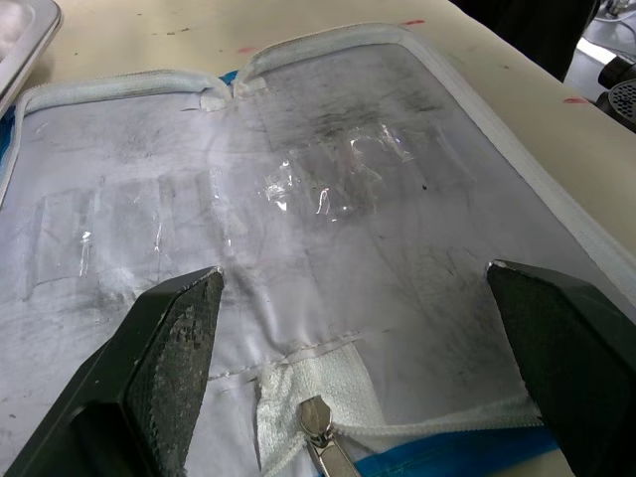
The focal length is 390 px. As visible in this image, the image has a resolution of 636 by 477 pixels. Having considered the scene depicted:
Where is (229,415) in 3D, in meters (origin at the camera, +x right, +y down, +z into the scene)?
(-0.020, 0.040, 0.086)

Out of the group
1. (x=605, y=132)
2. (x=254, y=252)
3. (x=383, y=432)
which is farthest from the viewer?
(x=605, y=132)

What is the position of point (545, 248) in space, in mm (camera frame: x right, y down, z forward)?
(60, 3, 104)

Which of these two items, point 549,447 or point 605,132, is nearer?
point 549,447

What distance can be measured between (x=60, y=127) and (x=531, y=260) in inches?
6.64

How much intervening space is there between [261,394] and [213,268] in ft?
0.103

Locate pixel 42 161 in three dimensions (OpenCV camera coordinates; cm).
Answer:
(-9.8, -2.7, 13.6)

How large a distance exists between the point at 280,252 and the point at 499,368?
0.202 feet

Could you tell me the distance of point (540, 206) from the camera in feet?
0.369

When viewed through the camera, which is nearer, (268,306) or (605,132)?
(268,306)

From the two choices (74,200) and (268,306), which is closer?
(268,306)

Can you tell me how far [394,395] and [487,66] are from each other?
148 millimetres

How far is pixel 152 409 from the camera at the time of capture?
6.1cm

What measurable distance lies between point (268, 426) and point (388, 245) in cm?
5.5

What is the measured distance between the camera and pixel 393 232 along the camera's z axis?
0.112 metres

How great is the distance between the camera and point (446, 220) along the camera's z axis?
0.113 metres

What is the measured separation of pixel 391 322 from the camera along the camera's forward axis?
0.322ft

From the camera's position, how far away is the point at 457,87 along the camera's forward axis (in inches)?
5.74

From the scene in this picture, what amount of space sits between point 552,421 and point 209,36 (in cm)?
23.7

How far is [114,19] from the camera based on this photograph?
24.9cm

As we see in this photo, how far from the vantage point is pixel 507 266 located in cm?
8.6

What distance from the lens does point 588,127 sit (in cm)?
13.8

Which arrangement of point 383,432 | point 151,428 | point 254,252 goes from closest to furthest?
point 151,428, point 383,432, point 254,252
